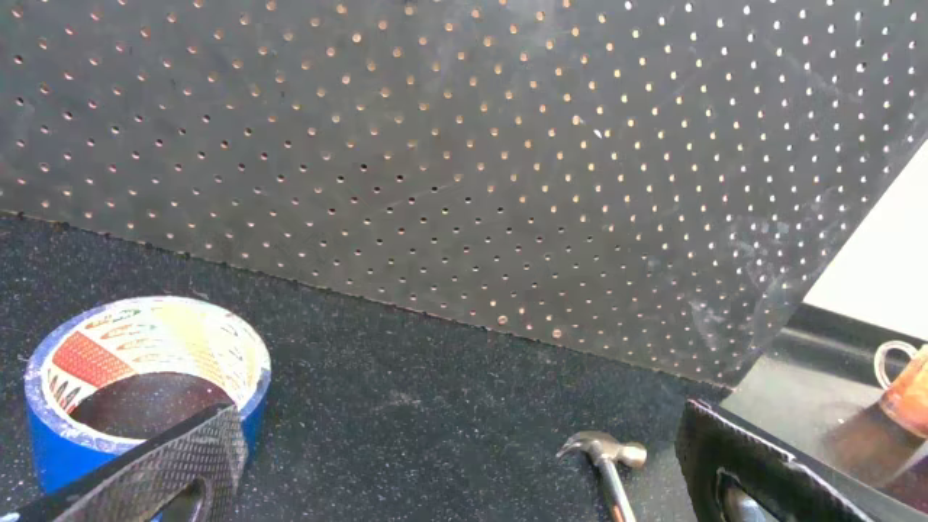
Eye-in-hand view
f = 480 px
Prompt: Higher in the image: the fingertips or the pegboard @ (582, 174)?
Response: the pegboard @ (582, 174)

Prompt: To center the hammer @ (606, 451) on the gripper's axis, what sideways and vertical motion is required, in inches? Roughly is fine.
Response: 4 inches right / 7 inches down

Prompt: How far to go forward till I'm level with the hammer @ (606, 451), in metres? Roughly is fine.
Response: 0.14 metres

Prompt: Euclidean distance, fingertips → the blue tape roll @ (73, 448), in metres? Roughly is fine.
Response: 0.16 metres

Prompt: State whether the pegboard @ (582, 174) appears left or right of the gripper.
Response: right

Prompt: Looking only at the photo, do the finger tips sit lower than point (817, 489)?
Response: no

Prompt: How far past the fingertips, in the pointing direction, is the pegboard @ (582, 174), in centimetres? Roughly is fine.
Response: 26 centimetres

